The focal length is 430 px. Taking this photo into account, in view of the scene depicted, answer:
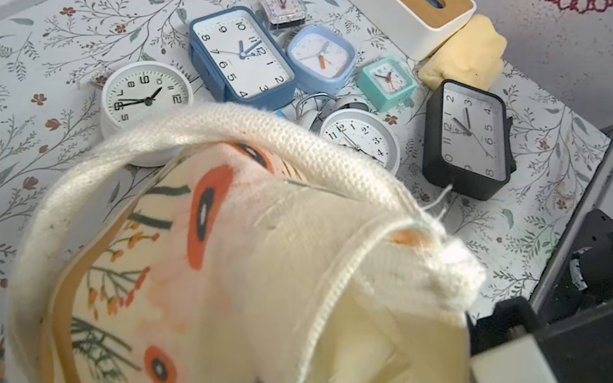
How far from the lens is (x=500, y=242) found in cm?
53.9

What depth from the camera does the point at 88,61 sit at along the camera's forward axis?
0.52 meters

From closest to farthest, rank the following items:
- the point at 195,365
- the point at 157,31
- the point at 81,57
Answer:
the point at 195,365
the point at 81,57
the point at 157,31

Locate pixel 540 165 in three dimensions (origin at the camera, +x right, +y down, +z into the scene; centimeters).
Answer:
(32.5, -3.6, 61.1)

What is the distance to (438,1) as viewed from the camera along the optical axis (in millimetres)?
653

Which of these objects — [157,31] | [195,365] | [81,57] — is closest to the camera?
[195,365]

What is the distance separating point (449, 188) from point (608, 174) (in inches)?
10.97

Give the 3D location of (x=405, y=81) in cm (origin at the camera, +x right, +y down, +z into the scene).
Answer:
(13.8, -14.8, 60.3)

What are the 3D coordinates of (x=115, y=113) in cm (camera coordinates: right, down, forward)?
(-20.8, -8.0, 44.5)

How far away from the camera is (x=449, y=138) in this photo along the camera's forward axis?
0.56 m

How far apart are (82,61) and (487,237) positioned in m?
0.55

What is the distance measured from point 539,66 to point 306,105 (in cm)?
45.5

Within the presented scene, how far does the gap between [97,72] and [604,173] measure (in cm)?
71.4

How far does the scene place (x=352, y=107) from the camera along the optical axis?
517mm

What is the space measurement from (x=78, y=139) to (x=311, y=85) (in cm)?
28.9

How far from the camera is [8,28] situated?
510mm

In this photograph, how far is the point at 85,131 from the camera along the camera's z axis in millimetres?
475

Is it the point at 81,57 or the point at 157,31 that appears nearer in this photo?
the point at 81,57

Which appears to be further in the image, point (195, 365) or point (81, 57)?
point (81, 57)

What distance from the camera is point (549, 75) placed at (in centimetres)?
74.4

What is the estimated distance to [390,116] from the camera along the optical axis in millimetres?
592

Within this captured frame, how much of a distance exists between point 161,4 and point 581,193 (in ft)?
2.10
